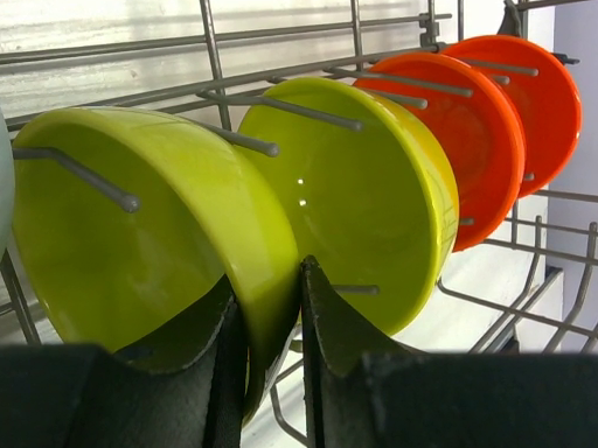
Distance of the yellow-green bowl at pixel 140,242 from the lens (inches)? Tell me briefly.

From the lens, the yellow-green bowl at pixel 140,242 is about 7.2 in away.

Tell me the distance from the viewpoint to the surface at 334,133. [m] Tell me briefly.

Measured from the camera, the surface at 334,133 is 0.206 m away.

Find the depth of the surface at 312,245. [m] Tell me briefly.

The camera sees the surface at 312,245 at a depth of 0.222 m.

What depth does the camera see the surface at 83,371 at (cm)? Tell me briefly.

From the viewpoint of this photo, the surface at 83,371 is 3.5 cm away.

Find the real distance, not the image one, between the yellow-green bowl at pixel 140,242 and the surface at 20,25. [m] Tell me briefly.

Going straight from the yellow-green bowl at pixel 140,242 to the surface at 20,25 covers 0.101 m.

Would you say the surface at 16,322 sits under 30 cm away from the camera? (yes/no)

yes

